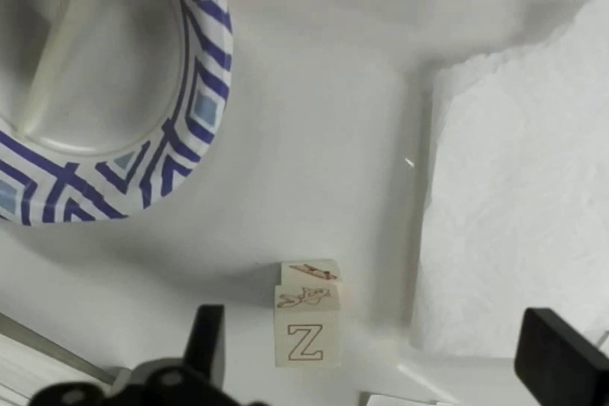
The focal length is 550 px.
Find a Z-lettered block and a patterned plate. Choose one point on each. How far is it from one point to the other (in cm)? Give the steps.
Z-lettered block: pixel (307, 303), depth ~ 27.4 cm
Patterned plate: pixel (32, 185), depth ~ 25.5 cm
Offset across the image ~ 14.1 cm
Depth offset = 27.4 - 25.5 = 1.9 cm
Distance = sqrt(offset across the image**2 + depth offset**2) = sqrt(14.1**2 + 1.9**2) = 14.2 cm
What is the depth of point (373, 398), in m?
0.328
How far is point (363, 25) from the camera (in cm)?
25.1
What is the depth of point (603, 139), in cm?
26.3
